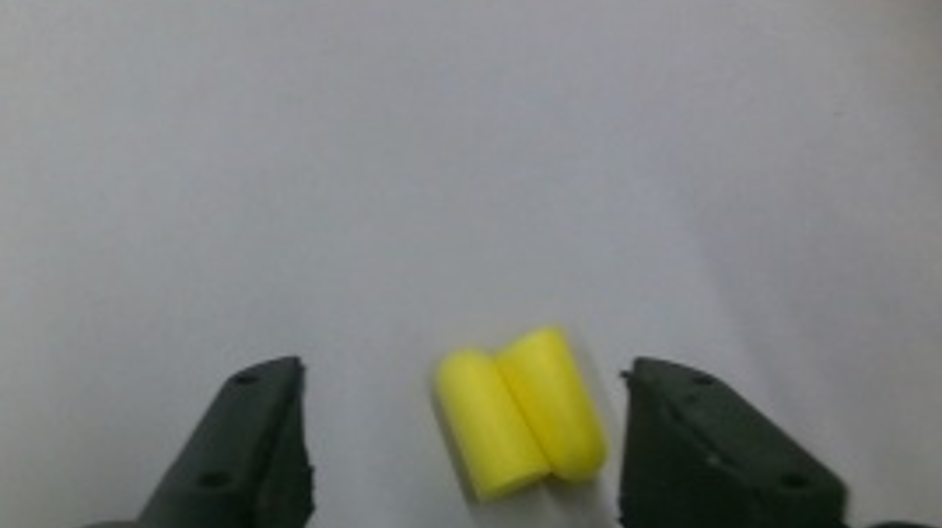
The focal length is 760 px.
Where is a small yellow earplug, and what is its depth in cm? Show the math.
Location: (499, 449)
Edges: (456, 353), (515, 487)
Size in pixels = sqrt((515 - 456)^2 + (487 - 353)^2) = 146 px
True size ≈ 2.4 cm
Depth = focal length * true size / size in pixels = 760 * 2.4 / 146 = 12.5 cm
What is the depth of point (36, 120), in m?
0.154
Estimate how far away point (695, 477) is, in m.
0.079
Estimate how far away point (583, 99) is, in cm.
14.9
